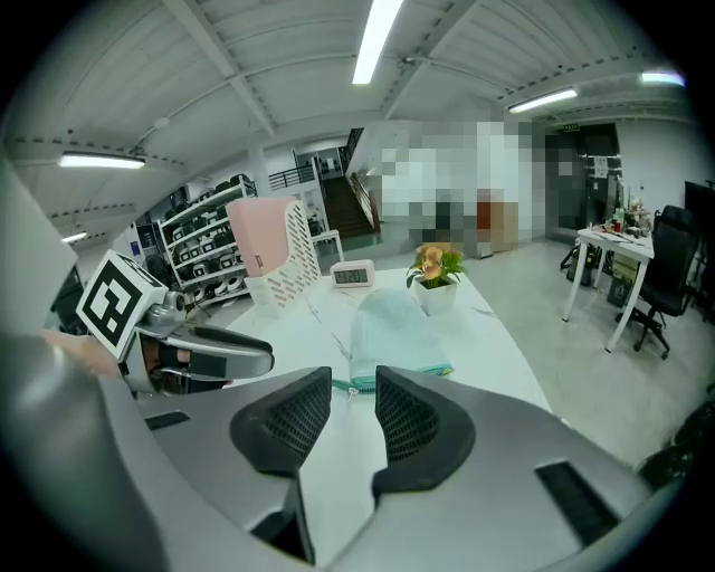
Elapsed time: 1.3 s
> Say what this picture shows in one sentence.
A gripper reaches toward a light teal pouch on a white table that also holds a digital clock, a potted flower and a pink and white holder.
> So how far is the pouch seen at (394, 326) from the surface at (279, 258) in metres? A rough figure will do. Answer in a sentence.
The distance is about 0.35 m.
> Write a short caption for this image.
Gripper facing a teal pouch on a table
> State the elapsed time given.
The elapsed time is 1.3 s.
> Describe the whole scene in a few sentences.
A fisheye view looks past two dark gripper fingers at a white table with a teal zippered pouch, a small digital clock, a potted orange flower and a pink and white upright holder. Another gripper-like device with a black and white square marker is at the left. Behind the table is a large indoor workspace with shelves, a staircase, a desk and a black office chair, and part of the background is pixelated.
